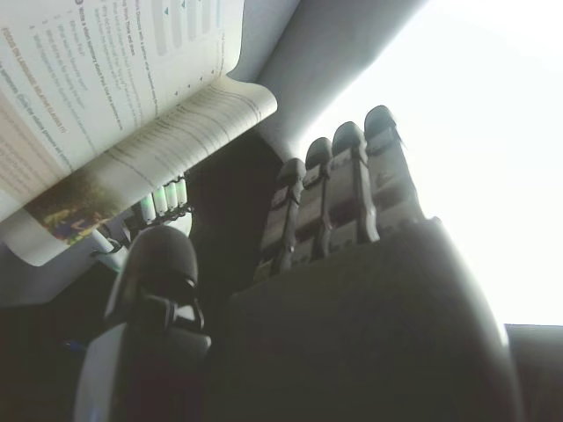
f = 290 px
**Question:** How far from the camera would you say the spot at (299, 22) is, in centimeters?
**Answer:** 39.0

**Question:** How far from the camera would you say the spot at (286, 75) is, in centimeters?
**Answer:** 45.6

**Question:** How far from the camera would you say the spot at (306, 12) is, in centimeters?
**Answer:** 37.8

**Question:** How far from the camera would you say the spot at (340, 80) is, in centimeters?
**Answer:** 42.0

